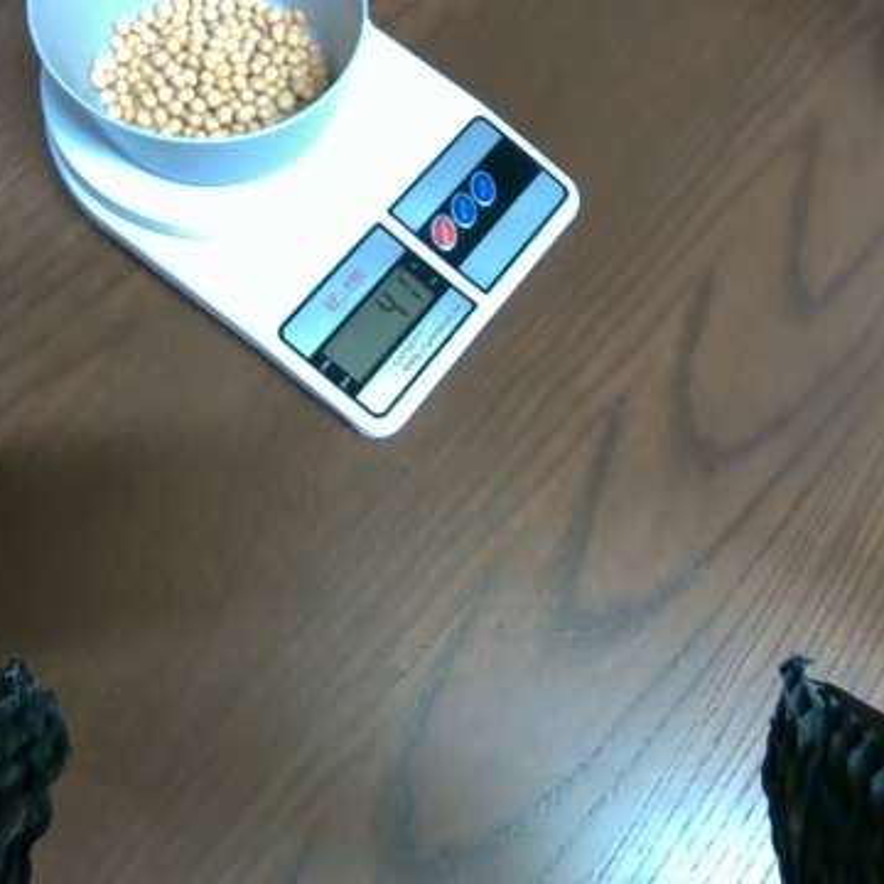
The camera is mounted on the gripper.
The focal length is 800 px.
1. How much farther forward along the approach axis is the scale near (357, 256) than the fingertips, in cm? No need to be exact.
26 cm.
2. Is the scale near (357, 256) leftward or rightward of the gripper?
Left.
